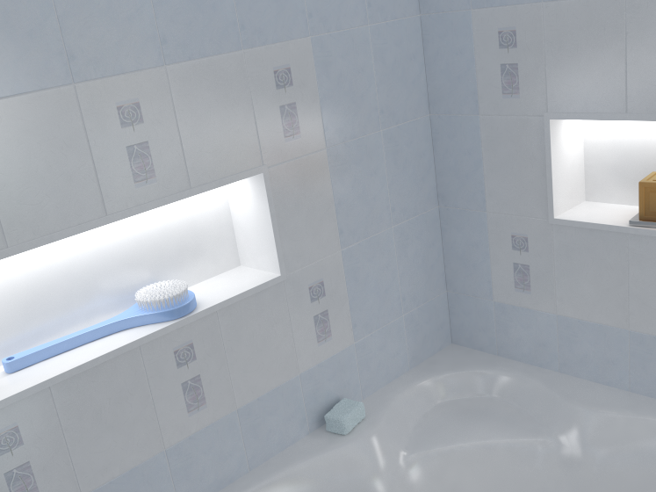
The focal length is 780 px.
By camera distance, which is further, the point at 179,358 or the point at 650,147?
the point at 650,147

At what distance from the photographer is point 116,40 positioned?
6.21 ft

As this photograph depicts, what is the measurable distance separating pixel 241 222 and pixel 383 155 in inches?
21.2

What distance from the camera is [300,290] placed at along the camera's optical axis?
2.41m

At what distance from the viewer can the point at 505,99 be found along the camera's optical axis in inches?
98.0

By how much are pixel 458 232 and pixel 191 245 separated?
3.26 feet

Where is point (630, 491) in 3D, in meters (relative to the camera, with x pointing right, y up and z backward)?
(0.92, -0.74, -2.32)

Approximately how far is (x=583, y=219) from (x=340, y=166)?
0.78 metres

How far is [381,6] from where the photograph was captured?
2495mm

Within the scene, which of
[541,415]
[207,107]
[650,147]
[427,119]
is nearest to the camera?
[207,107]

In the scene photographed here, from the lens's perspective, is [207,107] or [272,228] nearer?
[207,107]

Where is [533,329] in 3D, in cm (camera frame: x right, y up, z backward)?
(71, -29, -269)

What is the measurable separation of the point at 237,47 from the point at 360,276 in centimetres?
86

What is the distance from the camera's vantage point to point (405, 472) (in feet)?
8.07

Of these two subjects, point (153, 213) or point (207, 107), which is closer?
point (207, 107)

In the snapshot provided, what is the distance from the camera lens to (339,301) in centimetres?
254

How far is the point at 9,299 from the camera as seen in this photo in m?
1.98

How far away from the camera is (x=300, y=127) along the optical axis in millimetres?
2327

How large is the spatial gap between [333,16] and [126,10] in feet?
2.26

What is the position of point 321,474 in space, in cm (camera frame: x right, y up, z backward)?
(-2, -71, -238)

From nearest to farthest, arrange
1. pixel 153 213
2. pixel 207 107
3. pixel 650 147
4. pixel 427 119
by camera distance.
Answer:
pixel 207 107 < pixel 153 213 < pixel 650 147 < pixel 427 119

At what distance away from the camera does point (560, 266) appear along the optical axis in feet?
8.30

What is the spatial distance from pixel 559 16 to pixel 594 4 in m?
0.11
